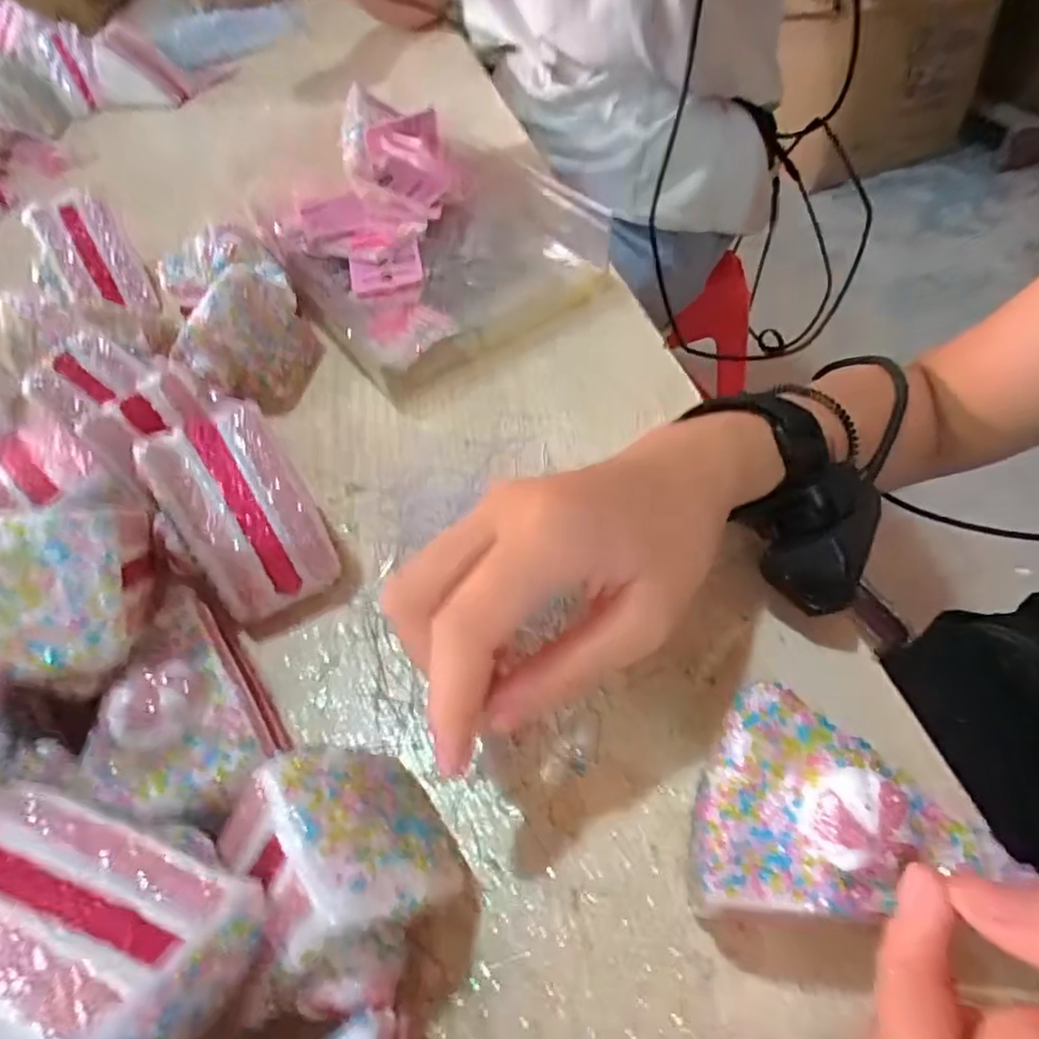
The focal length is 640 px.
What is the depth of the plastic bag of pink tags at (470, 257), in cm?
43.5
